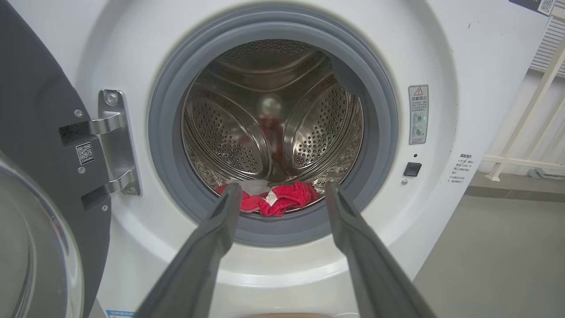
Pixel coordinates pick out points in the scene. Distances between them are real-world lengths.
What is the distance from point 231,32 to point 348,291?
18.18 inches

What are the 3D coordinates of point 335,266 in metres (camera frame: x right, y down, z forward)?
(0.094, 0.198, 0.381)

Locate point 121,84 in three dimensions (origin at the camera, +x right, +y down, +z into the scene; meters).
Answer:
(-0.180, -0.079, 0.233)

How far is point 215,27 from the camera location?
0.216 m

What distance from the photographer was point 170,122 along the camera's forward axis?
0.257m

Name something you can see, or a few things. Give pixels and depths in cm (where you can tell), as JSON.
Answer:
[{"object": "perforated steel drum", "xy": [229, 133]}, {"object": "steel hinge", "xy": [112, 141], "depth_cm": 24.9}, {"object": "washing machine door", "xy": [39, 88]}]

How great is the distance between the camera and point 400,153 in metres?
0.307

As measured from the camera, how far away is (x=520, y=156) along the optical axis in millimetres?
1308

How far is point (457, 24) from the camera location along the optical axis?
8.76 inches

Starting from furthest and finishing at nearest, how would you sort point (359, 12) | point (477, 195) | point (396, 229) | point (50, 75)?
point (477, 195)
point (396, 229)
point (359, 12)
point (50, 75)

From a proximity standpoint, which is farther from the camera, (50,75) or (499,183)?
(499,183)

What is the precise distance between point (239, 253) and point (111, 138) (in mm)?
252

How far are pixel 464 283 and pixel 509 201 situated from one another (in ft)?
3.038

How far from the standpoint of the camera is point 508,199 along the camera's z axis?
4.003 feet

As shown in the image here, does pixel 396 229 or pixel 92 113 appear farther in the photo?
pixel 396 229

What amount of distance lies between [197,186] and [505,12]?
0.454 m

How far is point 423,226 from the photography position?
13.60 inches

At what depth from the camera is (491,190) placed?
4.120 ft
